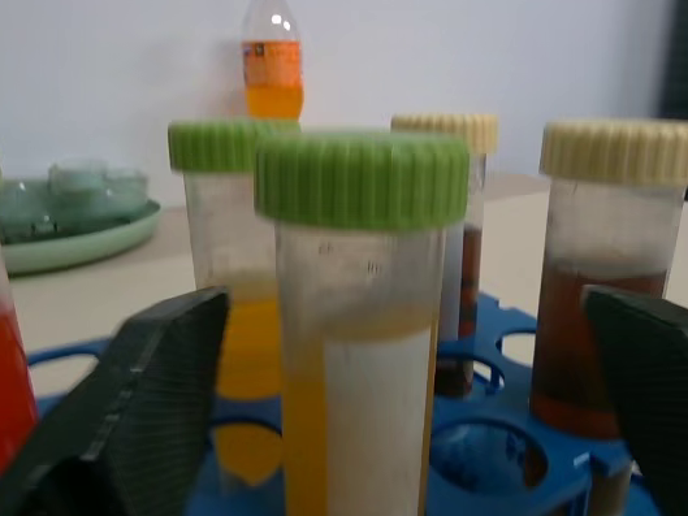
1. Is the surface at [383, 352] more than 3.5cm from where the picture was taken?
yes
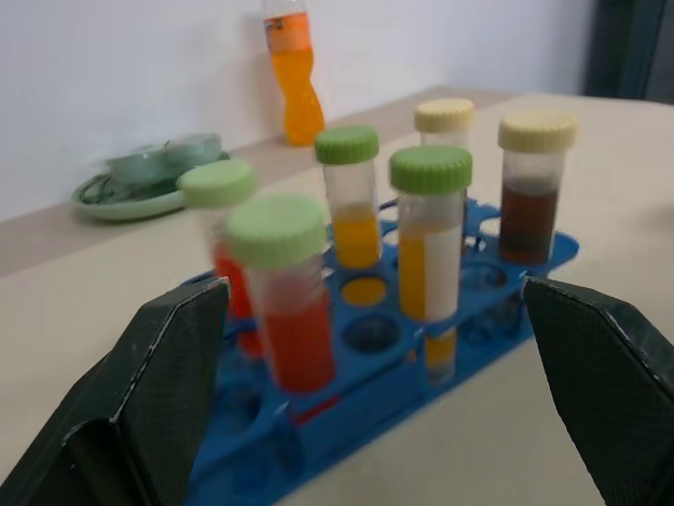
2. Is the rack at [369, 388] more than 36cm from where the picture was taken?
no
